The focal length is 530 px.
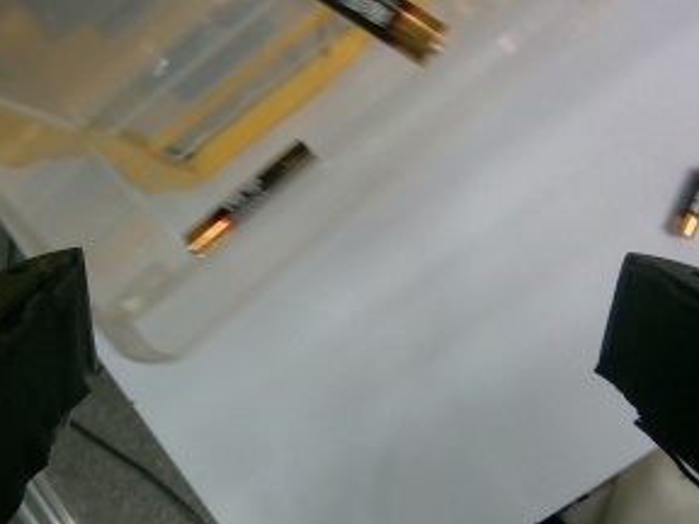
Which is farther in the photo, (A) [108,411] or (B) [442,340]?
(A) [108,411]

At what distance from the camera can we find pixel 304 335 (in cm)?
39.7

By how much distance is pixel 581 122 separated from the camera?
0.390 m

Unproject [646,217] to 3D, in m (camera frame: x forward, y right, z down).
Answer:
(0.398, 0.212, -0.032)

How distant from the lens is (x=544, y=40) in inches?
15.05

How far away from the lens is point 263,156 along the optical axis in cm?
38.3

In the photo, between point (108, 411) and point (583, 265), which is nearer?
point (583, 265)

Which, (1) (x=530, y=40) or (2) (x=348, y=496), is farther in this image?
(2) (x=348, y=496)

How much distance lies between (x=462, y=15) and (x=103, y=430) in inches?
39.85

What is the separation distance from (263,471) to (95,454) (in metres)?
0.804

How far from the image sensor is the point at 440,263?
15.57 inches

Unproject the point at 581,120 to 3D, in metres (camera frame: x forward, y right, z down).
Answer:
(0.390, 0.164, -0.101)

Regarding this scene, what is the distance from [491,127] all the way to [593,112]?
0.072 m

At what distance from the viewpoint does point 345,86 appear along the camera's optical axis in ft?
1.249

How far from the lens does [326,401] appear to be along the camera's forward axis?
1.320ft

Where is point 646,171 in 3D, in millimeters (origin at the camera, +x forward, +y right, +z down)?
(395, 211, -65)

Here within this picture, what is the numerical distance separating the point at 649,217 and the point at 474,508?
0.824ft

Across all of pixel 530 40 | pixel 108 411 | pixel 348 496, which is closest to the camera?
pixel 530 40

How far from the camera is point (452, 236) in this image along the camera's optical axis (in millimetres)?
394

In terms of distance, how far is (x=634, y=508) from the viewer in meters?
0.424

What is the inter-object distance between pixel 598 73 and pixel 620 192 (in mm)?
86

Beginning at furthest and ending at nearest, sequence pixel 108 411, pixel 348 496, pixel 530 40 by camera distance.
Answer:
pixel 108 411 > pixel 348 496 > pixel 530 40

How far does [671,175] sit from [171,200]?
1.187 ft
